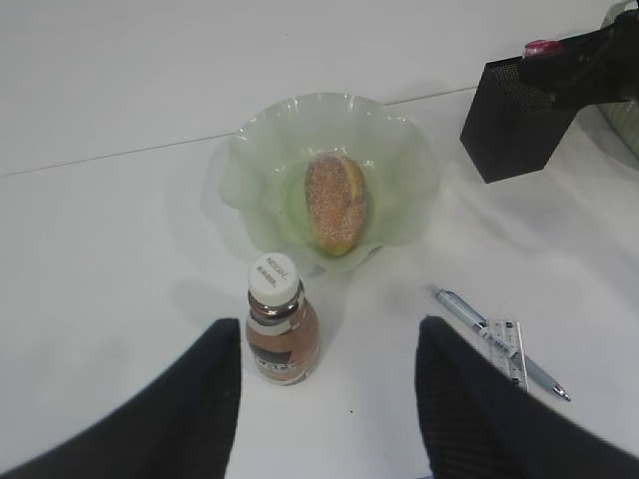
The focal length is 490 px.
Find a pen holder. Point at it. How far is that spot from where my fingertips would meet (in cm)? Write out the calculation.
Where the fingertips would meet: pixel (329, 352), depth ~ 12.0 cm
Pen holder: pixel (513, 130), depth ~ 47.7 cm
Ahead = object depth - fingertip depth = 47.7 - 12.0 = 35.7 cm
Right of the fingertips ~ 18.4 cm
Down from the fingertips ~ -12.2 cm
Straight-line distance = sqrt(ahead**2 + right**2 + down**2) = sqrt(35.7**2 + 18.4**2 + (-12.2)**2) = 42.0 cm
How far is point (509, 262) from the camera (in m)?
0.494
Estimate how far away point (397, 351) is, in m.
0.446
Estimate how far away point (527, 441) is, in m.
0.069
